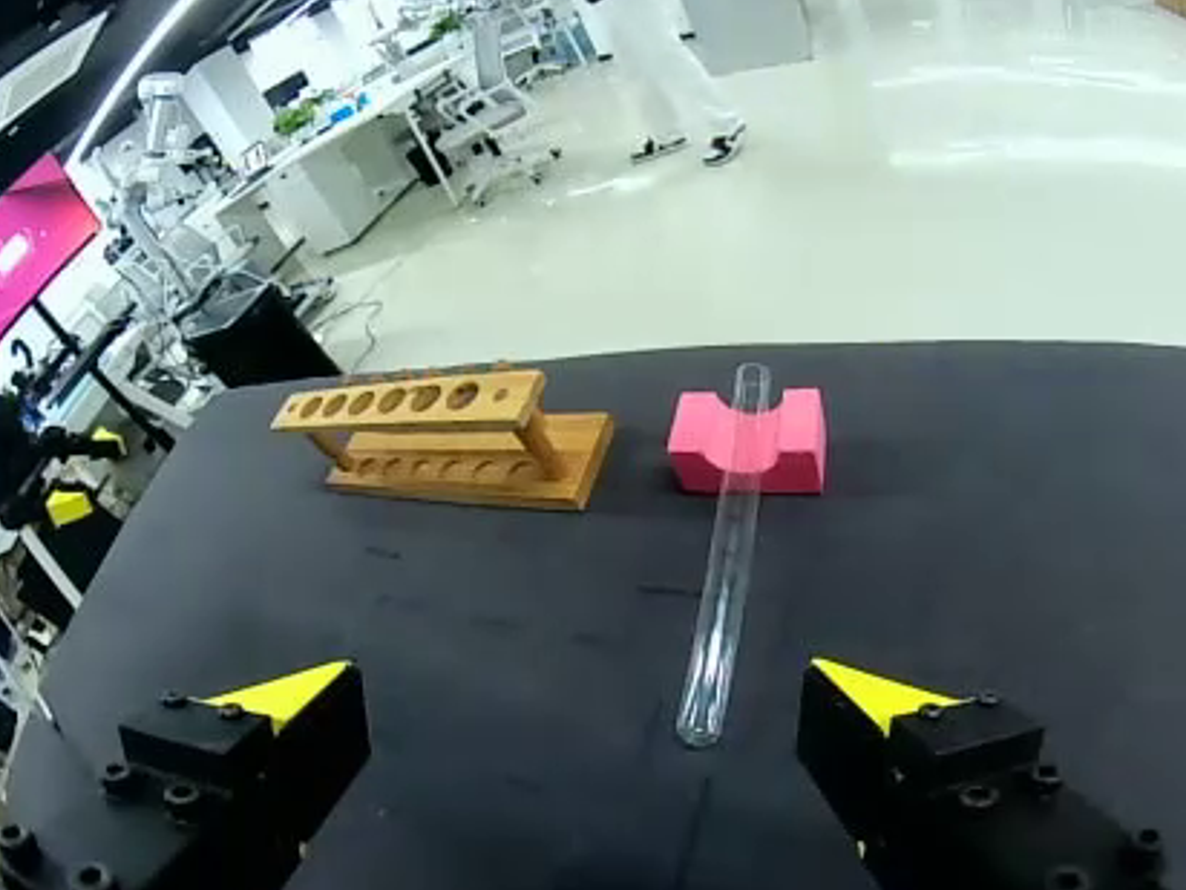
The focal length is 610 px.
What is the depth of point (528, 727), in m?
0.28
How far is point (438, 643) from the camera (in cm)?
33.8
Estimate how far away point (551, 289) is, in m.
2.14
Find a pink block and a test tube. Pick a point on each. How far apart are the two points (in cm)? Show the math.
Pink block: pixel (793, 433), depth ≈ 29.3 cm
Test tube: pixel (735, 519), depth ≈ 31.3 cm
Gap in the image plane ≈ 5.1 cm
Depth gap = 31.3 − 29.3 = 2.0 cm
Total distance = √(gap in the image plane² + depth gap²) = √(5.1² + 2.0²) = 5.5 cm
